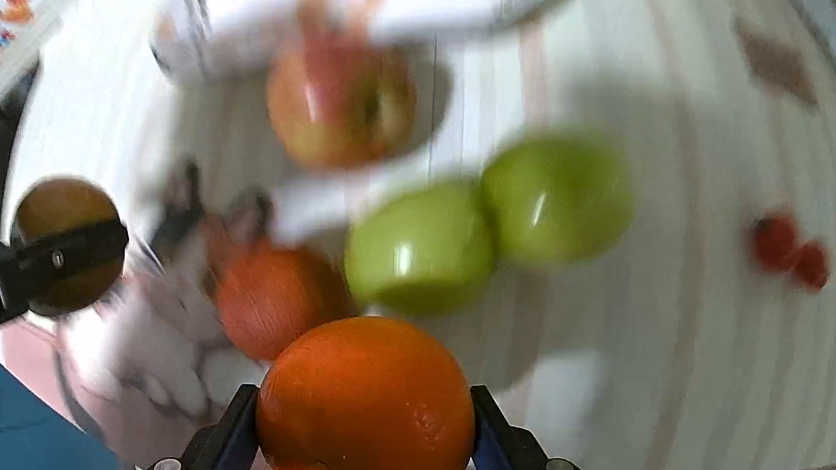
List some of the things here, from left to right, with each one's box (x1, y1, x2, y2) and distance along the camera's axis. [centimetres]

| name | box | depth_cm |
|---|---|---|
| red apple | [267, 34, 416, 170] | 12.3 |
| green apple | [344, 179, 495, 315] | 12.0 |
| green apple | [481, 131, 634, 266] | 10.4 |

